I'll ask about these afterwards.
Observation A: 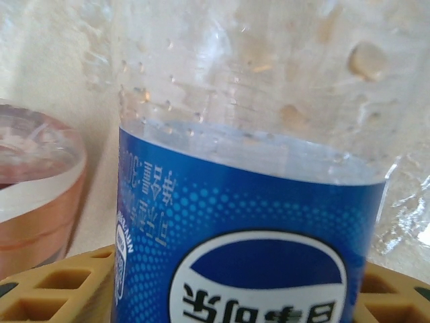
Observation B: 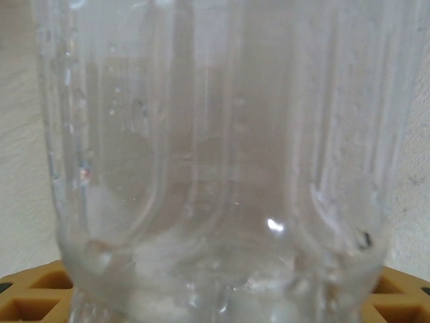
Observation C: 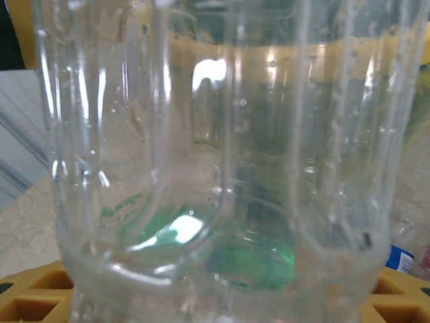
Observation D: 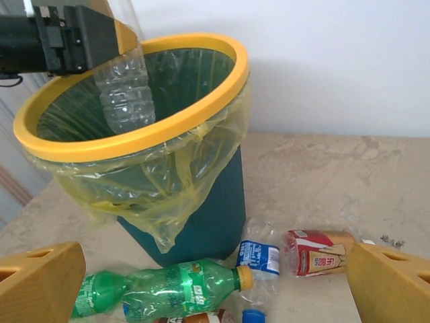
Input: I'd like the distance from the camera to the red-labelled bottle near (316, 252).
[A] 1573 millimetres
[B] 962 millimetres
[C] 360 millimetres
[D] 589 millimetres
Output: C
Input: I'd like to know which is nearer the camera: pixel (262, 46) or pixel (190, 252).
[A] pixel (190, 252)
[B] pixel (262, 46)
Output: A
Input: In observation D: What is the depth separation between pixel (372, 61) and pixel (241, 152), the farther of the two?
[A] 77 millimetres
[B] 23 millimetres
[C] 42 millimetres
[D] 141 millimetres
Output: D
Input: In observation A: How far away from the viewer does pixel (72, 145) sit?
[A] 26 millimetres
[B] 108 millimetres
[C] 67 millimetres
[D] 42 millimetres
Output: B
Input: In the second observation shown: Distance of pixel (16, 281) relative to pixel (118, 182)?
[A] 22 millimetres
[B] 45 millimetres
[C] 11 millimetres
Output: B
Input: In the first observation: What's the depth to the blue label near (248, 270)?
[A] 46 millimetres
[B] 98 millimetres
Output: A
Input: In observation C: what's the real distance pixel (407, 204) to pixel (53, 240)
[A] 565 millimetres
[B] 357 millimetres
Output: A
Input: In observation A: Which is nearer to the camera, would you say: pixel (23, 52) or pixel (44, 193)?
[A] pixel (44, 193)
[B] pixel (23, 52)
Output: A
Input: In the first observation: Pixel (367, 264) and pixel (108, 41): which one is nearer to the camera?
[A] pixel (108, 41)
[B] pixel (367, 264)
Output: B
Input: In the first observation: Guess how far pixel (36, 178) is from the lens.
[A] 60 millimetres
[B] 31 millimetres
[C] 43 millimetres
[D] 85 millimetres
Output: D
